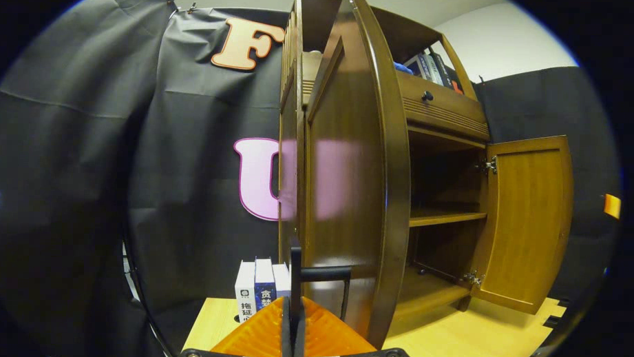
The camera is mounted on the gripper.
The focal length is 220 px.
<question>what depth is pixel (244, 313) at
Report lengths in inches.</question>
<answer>Depth: 5.6 in.</answer>
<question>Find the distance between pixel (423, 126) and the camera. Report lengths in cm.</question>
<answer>Roughly 21.8 cm.</answer>
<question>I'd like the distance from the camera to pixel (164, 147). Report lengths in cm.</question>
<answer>I'd estimate 27.6 cm.</answer>
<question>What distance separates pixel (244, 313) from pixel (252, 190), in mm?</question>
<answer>~233 mm</answer>
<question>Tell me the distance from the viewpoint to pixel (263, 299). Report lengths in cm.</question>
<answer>Looks like 14.5 cm.</answer>
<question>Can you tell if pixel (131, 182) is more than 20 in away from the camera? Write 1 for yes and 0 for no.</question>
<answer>0</answer>
